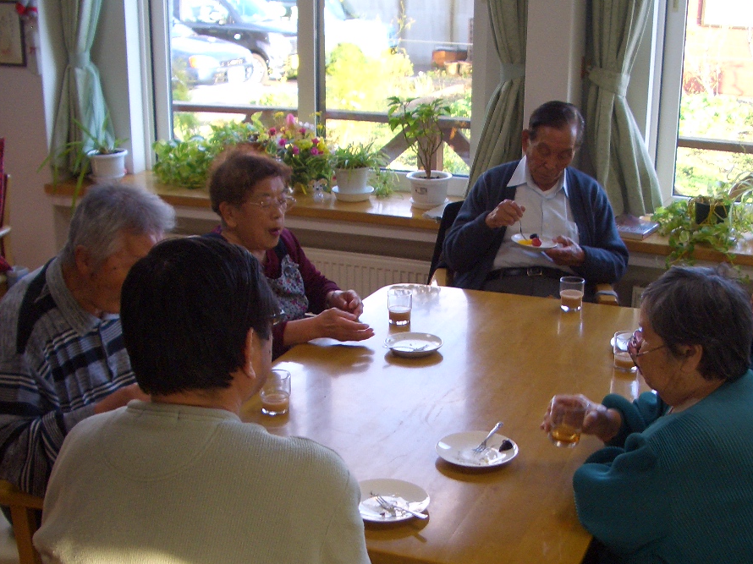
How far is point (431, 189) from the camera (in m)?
4.543
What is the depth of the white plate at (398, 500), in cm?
182.4
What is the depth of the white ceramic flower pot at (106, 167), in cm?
492.6
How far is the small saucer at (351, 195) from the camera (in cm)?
466.8
